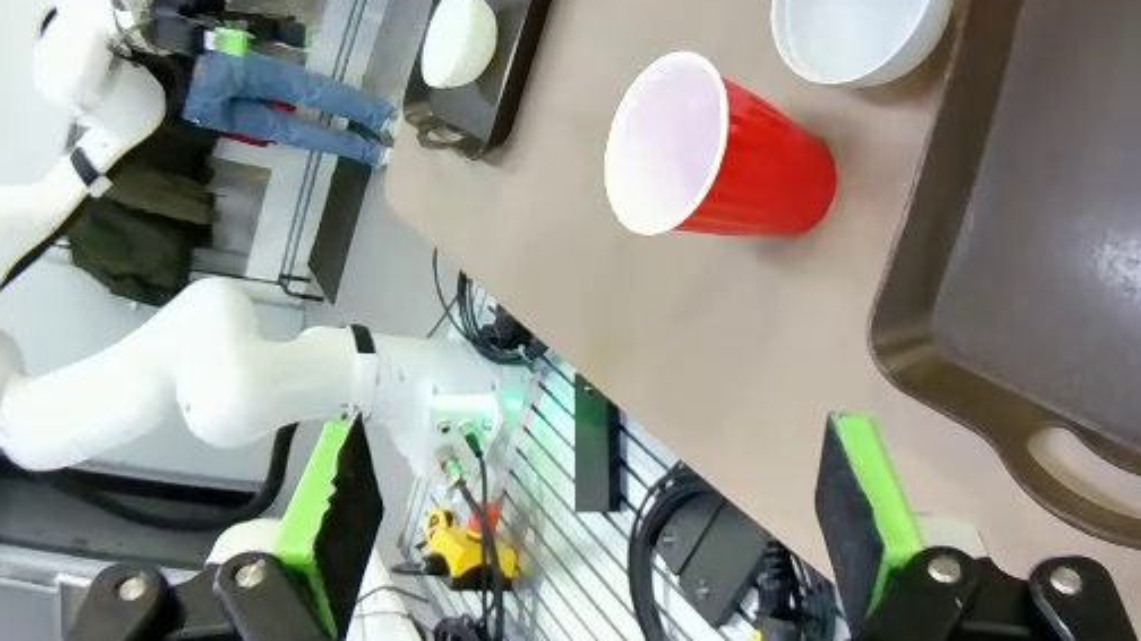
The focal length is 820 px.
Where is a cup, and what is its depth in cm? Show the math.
Position in the image: (689, 109)
Edges: (607, 143), (822, 143)
Span in pixels = 822 − 607 = 215 px
Actual span ≈ 12.4 cm
Depth = focal length × actual span / span in pixels = 820 × 12.4 / 215 = 47.3 cm
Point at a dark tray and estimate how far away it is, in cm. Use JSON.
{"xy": [1090, 284], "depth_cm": 31.6}
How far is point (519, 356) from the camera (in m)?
0.978
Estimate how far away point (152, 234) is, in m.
3.833
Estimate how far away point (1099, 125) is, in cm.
32.4
